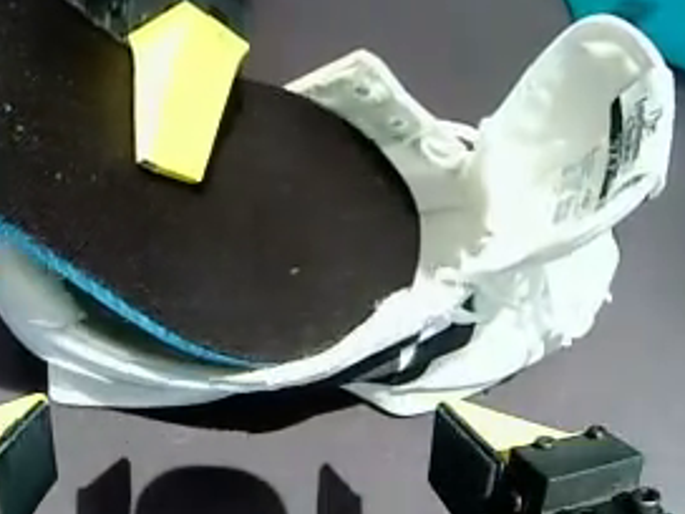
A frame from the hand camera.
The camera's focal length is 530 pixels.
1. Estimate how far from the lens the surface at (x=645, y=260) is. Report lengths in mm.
~336 millimeters.
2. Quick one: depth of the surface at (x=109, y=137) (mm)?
~104 millimeters.
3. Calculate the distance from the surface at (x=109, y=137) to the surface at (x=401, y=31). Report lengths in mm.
~271 millimeters.
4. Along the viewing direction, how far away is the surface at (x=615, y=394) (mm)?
~293 millimeters.
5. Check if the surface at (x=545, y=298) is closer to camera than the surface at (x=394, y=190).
No.
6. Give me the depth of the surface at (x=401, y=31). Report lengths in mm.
~328 millimeters.
